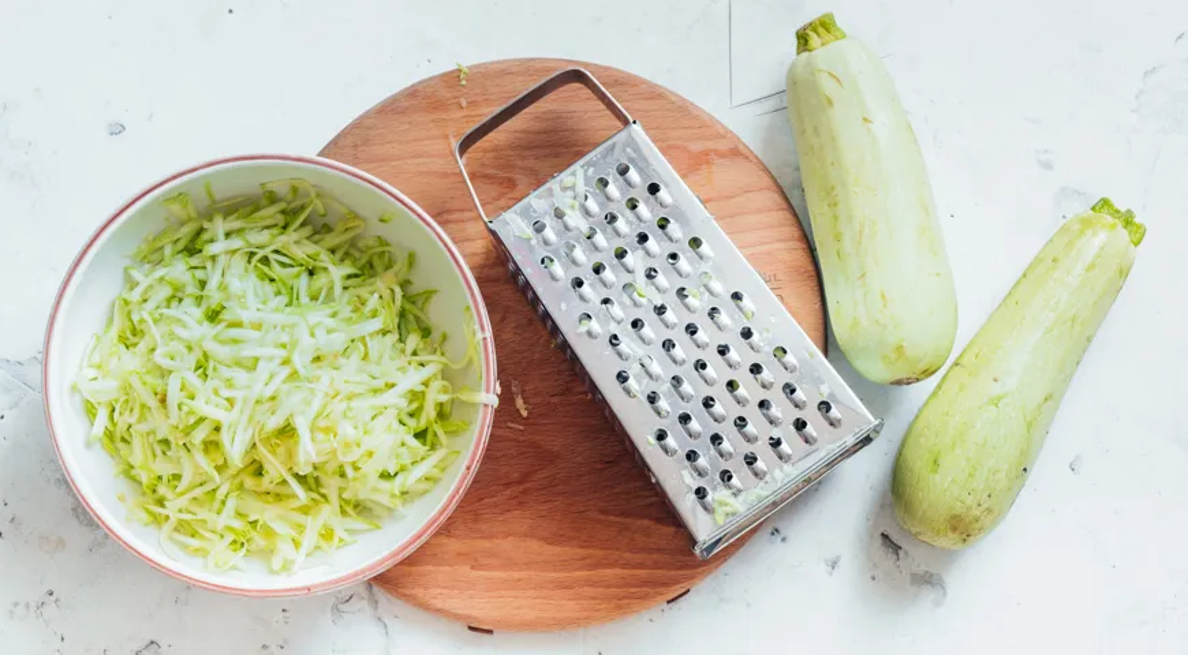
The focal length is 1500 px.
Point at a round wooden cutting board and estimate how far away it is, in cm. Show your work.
Location: (563, 448)
Edge pixels: (559, 628), (563, 63)
Apparent size = sqrt((563 - 559)^2 + (628 - 63)^2) = 565 px
Real size: about 26.8 cm
Depth = focal length * real size / apparent size = 1500 * 26.8 / 565 = 71.2 cm
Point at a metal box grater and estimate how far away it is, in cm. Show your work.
Location: (672, 330)
Edge pixels: (508, 105), (795, 494)
Apparent size = sqrt((795 - 508)^2 + (494 - 105)^2) = 483 px
Real size: about 22.0 cm
Depth = focal length * real size / apparent size = 1500 * 22.0 / 483 = 68.3 cm
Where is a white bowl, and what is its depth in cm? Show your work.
Location: (108, 283)
Edge pixels: (47, 365), (493, 369)
Apparent size = sqrt((493 - 47)^2 + (369 - 365)^2) = 446 px
Real size: about 19.3 cm
Depth = focal length * real size / apparent size = 1500 * 19.3 / 446 = 64.9 cm
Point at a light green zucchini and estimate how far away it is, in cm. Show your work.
Location: (869, 210)
Edge pixels: (822, 17), (912, 380)
Apparent size = sqrt((912 - 822)^2 + (380 - 17)^2) = 374 px
Real size: about 17.7 cm
Depth = focal length * real size / apparent size = 1500 * 17.7 / 374 = 71.0 cm
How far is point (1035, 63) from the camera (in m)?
0.78
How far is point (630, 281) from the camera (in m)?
0.69
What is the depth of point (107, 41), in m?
0.76
